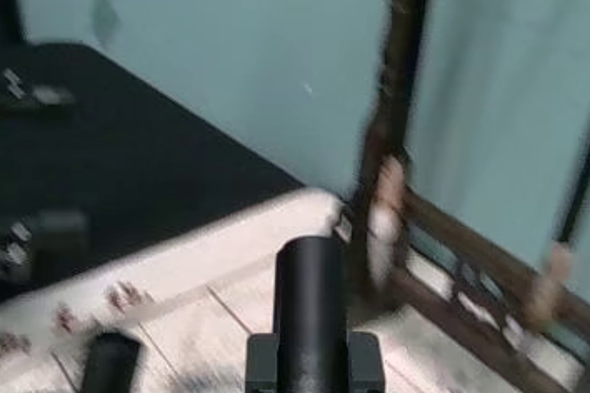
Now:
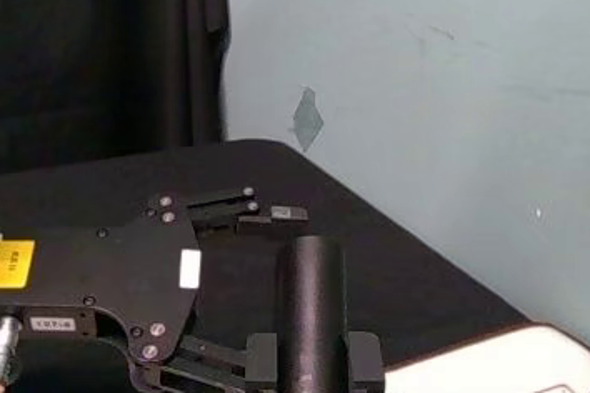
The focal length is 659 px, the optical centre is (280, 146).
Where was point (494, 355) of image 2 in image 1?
[271, 218]
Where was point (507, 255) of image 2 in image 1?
[286, 132]
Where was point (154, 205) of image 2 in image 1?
out of view
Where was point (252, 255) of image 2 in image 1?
[47, 150]
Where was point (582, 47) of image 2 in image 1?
out of view
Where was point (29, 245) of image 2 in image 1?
out of view
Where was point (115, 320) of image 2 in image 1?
out of view
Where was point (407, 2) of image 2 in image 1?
out of view
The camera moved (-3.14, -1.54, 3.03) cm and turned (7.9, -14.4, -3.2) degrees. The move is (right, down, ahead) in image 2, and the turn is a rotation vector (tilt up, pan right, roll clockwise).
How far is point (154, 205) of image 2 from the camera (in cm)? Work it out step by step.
Match in image 1: out of view, so can't triangulate
Depth by eye ≈ 29.7 cm
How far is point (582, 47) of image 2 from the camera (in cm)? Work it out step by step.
Match in image 1: out of view, so can't triangulate
Depth by eye ≈ 40.4 cm
